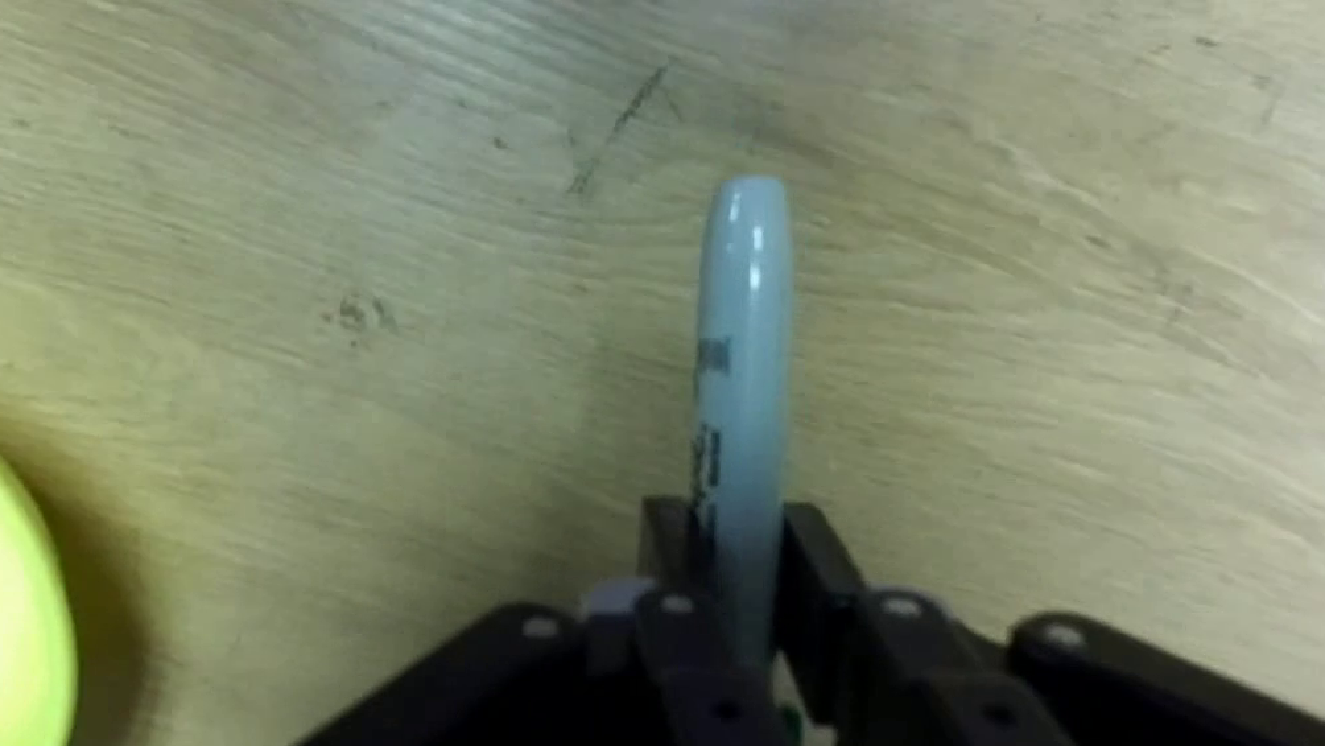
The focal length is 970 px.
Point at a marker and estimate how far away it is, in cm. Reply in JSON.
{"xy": [744, 328], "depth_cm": 15.3}
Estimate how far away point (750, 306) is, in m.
0.153
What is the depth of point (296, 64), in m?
0.285
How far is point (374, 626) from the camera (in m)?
0.331
